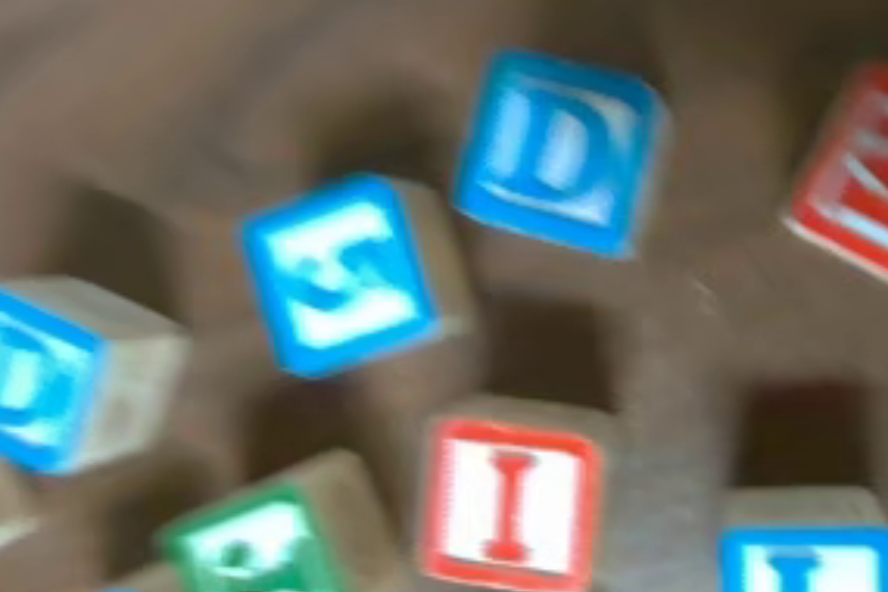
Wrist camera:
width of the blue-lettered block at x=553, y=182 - 3.3 centimeters.
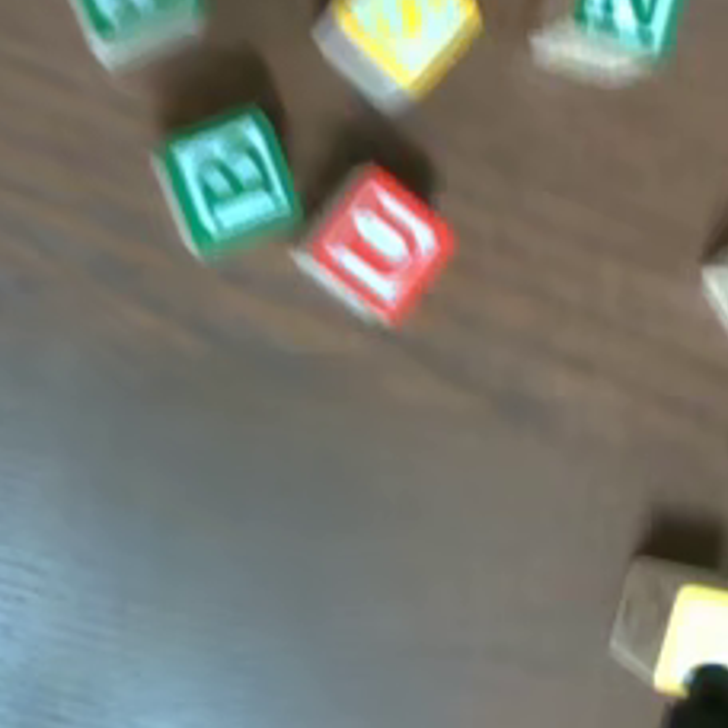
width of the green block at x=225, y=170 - 3.3 centimeters.
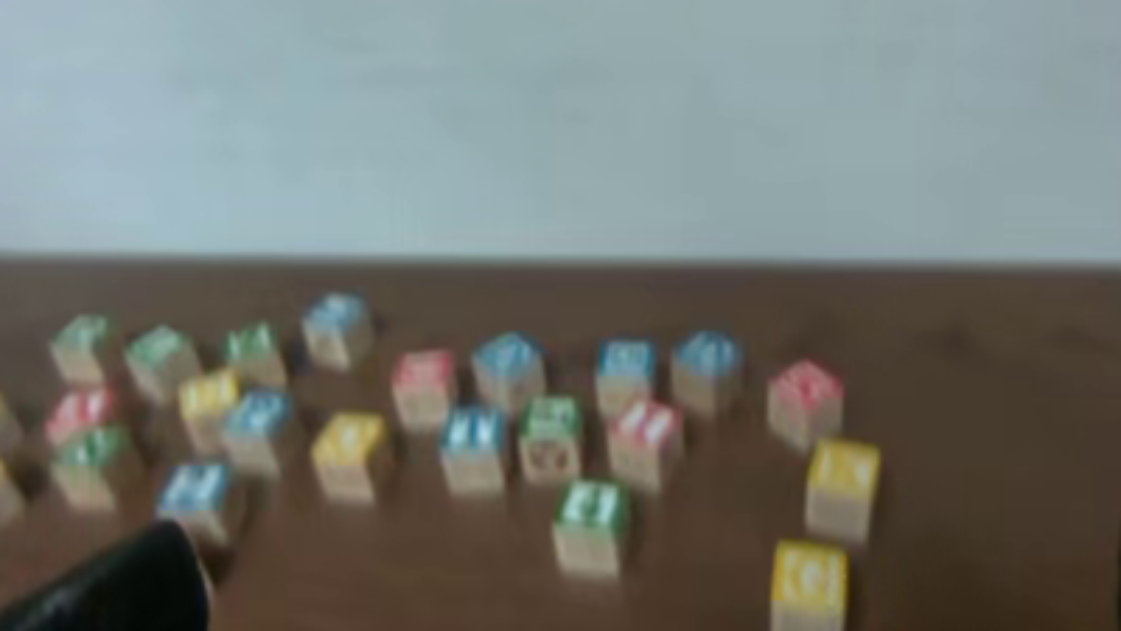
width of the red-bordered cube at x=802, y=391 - 3.9 centimeters.
